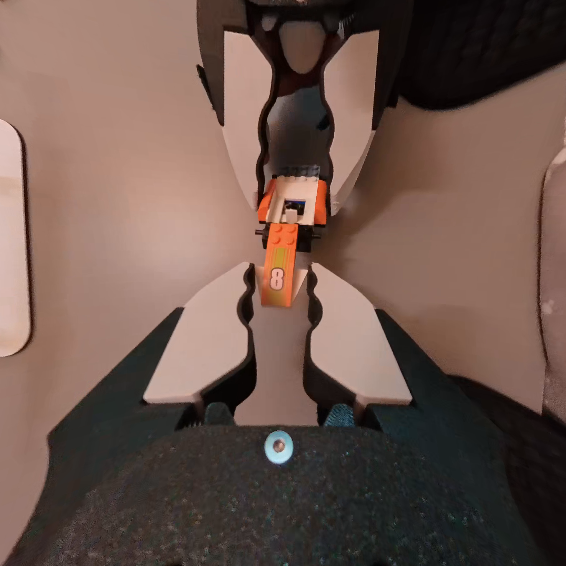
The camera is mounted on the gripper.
**Which has the larger distance to the camera, pixel 229,19 or pixel 88,384?
A: pixel 88,384
B: pixel 229,19**
A: pixel 88,384

**Has pixel 546,487 got more than 100 mm of space between it and the camera?
A: No
B: Yes**
B: Yes

**For this image, determine the depth of pixel 32,202.
A: 228 mm
B: 109 mm
C: 157 mm**
A: 228 mm

**Pixel 528,455 — depth?
A: 194 mm
B: 87 mm
C: 130 mm
D: 59 mm**
A: 194 mm

**Roughly how far is pixel 465,190 from pixel 168,287 in the actual scene?
A: 284 mm
B: 471 mm
C: 171 mm
D: 781 mm**
A: 284 mm

**Quick one: depth of pixel 168,287?
A: 1382 mm
B: 225 mm
C: 412 mm
D: 754 mm**
B: 225 mm

**Quick one: depth of pixel 465,190?
A: 210 mm
B: 110 mm**
A: 210 mm

